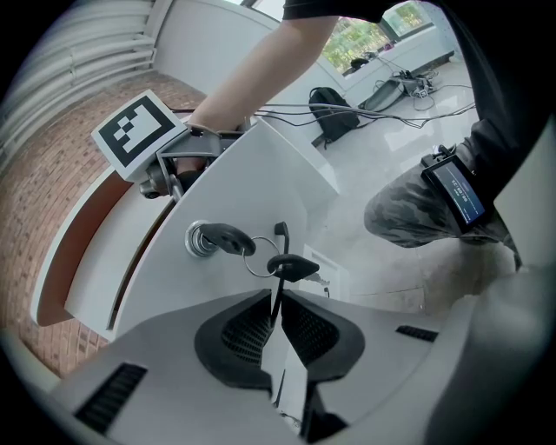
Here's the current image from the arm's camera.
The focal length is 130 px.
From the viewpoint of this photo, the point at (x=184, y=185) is 10.1 cm away.
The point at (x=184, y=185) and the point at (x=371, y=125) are 147.4 cm apart.
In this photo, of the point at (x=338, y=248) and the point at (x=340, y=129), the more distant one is the point at (x=340, y=129).
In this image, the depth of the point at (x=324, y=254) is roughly 70.8 cm.
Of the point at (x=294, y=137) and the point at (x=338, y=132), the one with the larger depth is the point at (x=338, y=132).
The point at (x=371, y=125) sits 87.5 cm from the camera.
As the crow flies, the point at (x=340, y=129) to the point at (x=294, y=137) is 69.8 cm.
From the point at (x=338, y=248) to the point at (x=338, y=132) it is 125.6 cm.
